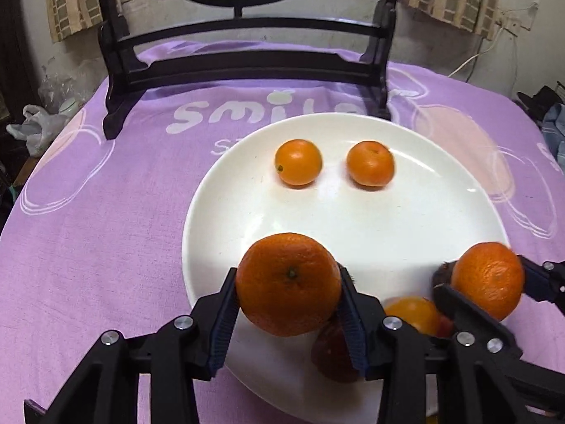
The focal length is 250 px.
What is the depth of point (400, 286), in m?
0.17
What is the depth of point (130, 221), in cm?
18.9
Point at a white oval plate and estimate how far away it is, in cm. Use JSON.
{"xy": [393, 235], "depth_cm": 19.1}
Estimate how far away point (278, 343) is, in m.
0.14
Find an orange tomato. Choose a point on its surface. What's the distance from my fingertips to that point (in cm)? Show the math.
Where the fingertips would meet: at (286, 278), depth: about 13.1 cm
Orange tomato: at (299, 163), depth: about 19.1 cm
Forward = object depth - fingertip depth = 19.1 - 13.1 = 6.0 cm
Right of the fingertips: about 0.9 cm
Down from the fingertips: about -7.2 cm
Straight-line distance = sqrt(forward^2 + right^2 + down^2) = sqrt(6.0^2 + 0.9^2 + (-7.2)^2) = 9.4 cm
